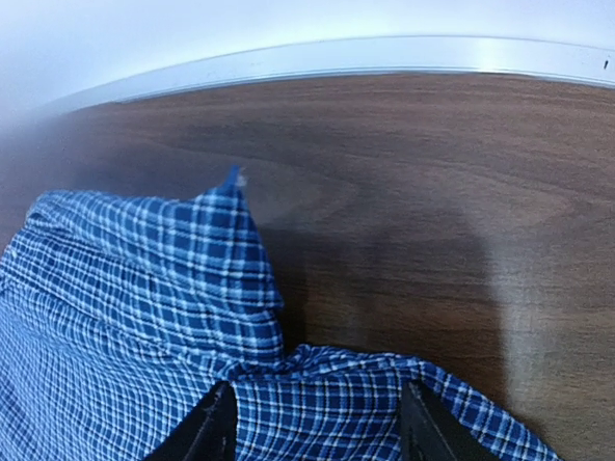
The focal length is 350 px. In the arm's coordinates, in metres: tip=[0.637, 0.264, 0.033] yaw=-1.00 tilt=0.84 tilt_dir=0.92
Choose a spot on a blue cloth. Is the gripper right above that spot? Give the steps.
Blue cloth: at (122, 303)
Spot straight below the gripper: (318, 401)
Error right in the image ≈ -0.061 m
Error up in the image ≈ 0.027 m
Image right, in the arm's axes = (cos(yaw), sin(yaw)) = (cos(-1.00), sin(-1.00)) = (0.540, -0.841)
Image up, in the arm's axes = (-sin(yaw), cos(yaw)) = (0.841, 0.540)
Move = error right × image right + error up × image up = -0.061 × (0.540, -0.841) + 0.027 × (0.841, 0.540) = (-0.010, 0.066) m
Goal = tip + move = (0.637, 0.264) + (-0.010, 0.066) = (0.627, 0.330) m
Length of the move = √((-0.010)² + 0.066²) = 0.067 m
Lined up (within 0.02 m)? 0.067 ≥ 0.02, so no
